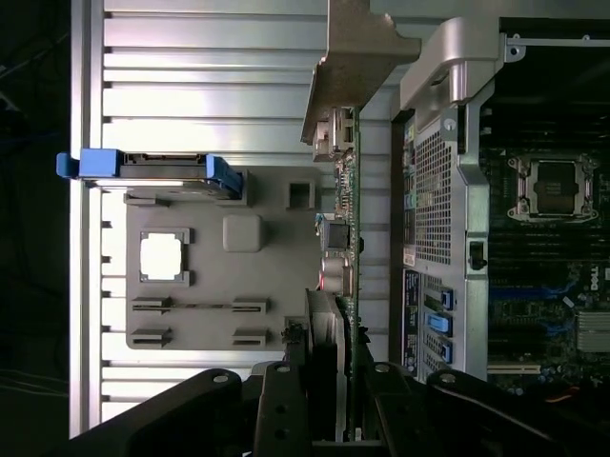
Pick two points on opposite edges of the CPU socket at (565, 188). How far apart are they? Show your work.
Physical size ≈ 8.4 cm
Endpoints: (518, 188), (592, 188)
Size in the image = 592 - 518 = 74 px
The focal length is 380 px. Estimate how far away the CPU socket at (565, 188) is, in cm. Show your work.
Depth = focal length × physical size / size in the image = 380 × 8.4 / 74 = 43.1 cm
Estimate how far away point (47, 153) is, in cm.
129.3
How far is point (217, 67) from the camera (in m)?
0.427
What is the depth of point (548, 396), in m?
0.399
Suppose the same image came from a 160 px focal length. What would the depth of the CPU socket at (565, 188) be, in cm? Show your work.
Depth = focal length × physical size / size in the image = 160 × 8.4 / 74 = 18.2 cm
